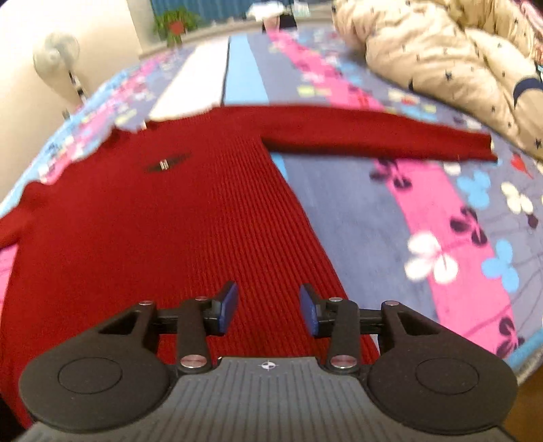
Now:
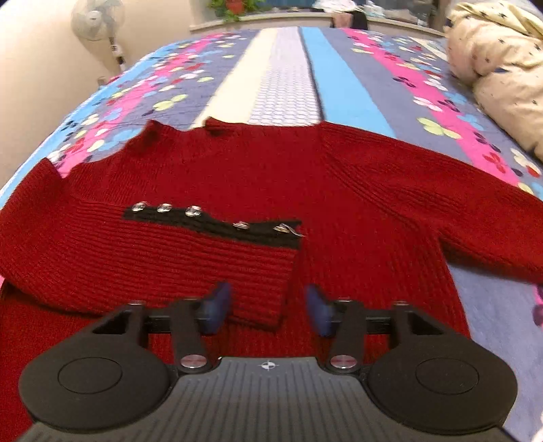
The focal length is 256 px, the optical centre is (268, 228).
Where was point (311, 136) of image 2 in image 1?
[207, 114]
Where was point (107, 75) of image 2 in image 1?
[70, 107]
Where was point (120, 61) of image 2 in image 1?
[80, 93]
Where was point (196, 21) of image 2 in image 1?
[143, 47]
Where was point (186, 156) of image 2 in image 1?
[137, 141]
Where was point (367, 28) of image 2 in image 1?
[295, 27]
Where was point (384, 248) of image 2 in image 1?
[233, 151]
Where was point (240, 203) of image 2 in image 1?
[164, 153]
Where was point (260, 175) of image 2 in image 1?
[176, 139]
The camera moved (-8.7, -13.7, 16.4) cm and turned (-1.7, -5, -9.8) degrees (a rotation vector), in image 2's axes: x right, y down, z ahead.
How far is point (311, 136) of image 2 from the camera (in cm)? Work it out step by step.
Same point in image 1: (207, 114)
Lens distortion: too large to triangulate
Depth by eye ≈ 28.1 cm
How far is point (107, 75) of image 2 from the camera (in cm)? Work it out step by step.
Same point in image 1: (70, 107)
Lens distortion: too large to triangulate
Depth by eye ≈ 149.4 cm
